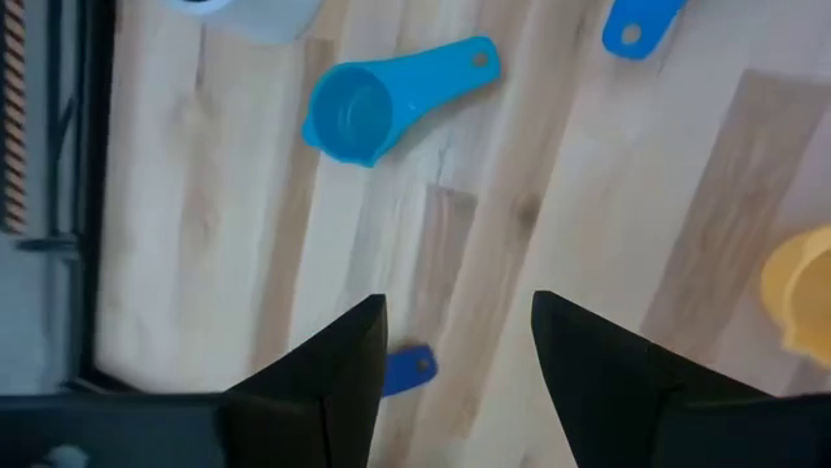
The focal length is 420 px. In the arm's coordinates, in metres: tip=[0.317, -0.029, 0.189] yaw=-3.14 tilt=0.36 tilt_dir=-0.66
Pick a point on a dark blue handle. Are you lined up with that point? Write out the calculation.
Dark blue handle: pixel (409, 368)
Where the gripper would land: (515, 231)
Gap right in the picture ≈ -0.077 m
Gap up in the picture ≈ -0.111 m
Picture right, in the arm's axes = (cos(yaw), sin(yaw)) = (cos(-3.14), sin(-3.14)) = (-1.000, -0.002)
Picture up, in the arm's axes = (-sin(yaw), cos(yaw)) = (0.002, -1.000)
Move = gap right × picture right + gap up × picture up = -0.077 × (-1.000, -0.002) + (-0.111) × (0.002, -1.000) = (0.077, 0.111) m
Goal = tip + move = (0.317, -0.029) + (0.077, 0.111) = (0.394, 0.082) m
Distance to move = √(0.077² + 0.111²) = 0.135 m
Lined up (within 0.02 m)? 0.135 ≥ 0.02, so no
